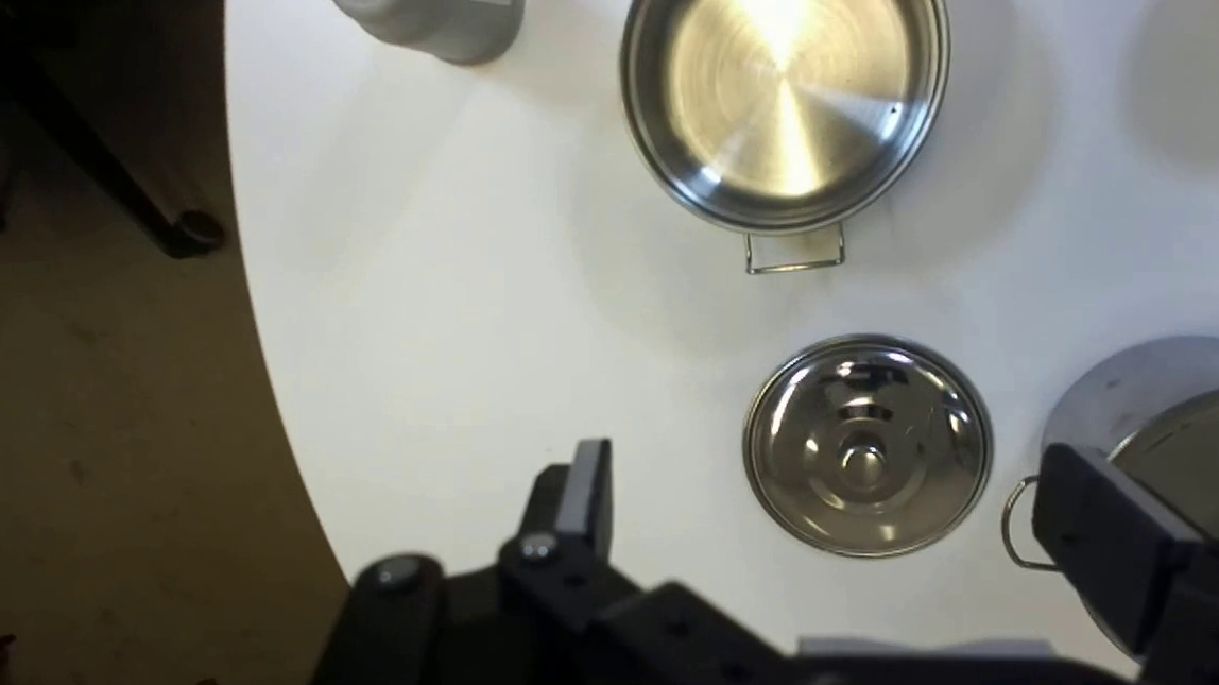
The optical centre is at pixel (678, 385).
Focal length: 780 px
- What is the position of the lid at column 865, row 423 expressed in the camera frame? Axes: x forward, y right, z down. Answer in centimeters.
= [29.7, 7.2, 1.5]
